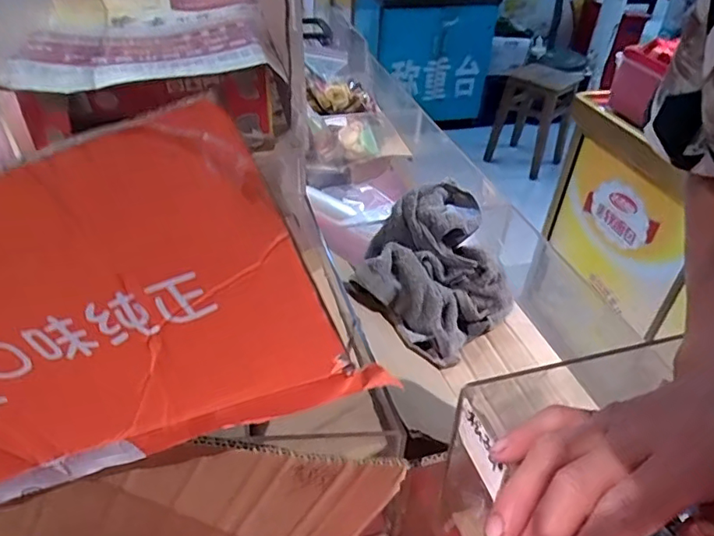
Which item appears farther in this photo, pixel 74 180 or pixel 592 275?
pixel 592 275

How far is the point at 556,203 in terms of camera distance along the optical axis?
1.633 metres

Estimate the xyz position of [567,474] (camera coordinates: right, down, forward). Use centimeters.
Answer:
(9.5, 9.3, 24.1)

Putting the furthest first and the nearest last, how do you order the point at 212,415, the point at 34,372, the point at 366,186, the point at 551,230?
1. the point at 551,230
2. the point at 366,186
3. the point at 212,415
4. the point at 34,372

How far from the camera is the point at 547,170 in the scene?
103.59 inches

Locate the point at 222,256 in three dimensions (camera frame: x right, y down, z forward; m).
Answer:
(-0.047, -0.004, 0.185)

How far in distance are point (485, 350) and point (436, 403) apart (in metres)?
0.124

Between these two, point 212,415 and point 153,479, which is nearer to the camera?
point 212,415

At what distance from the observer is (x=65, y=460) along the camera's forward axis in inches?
9.65

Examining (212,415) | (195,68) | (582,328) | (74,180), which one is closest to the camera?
(74,180)

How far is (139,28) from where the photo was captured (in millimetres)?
575

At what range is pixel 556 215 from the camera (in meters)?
1.640

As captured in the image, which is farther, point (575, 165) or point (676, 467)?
point (575, 165)

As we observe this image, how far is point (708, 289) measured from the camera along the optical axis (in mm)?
335

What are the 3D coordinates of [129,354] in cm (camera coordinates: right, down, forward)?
(-8.9, 3.4, 20.9)

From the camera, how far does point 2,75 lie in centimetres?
42.9

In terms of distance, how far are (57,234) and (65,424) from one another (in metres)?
0.102

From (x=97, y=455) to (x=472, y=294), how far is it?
420mm

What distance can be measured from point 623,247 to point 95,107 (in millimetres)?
1284

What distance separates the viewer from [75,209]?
16.5cm

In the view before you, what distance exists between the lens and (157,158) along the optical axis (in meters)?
0.154

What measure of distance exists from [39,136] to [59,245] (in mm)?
358

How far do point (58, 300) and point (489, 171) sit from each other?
2767mm
